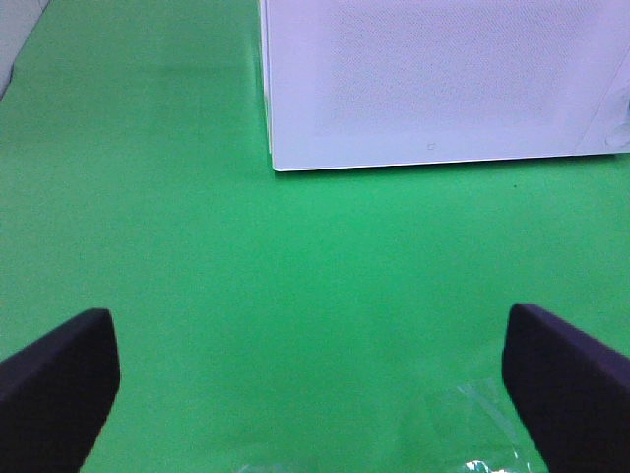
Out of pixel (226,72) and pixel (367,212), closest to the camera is pixel (367,212).
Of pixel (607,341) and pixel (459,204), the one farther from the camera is pixel (459,204).
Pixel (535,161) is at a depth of 0.546 metres.
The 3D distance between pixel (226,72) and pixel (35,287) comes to 0.363 metres.
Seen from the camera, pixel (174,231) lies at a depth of 0.469 metres.
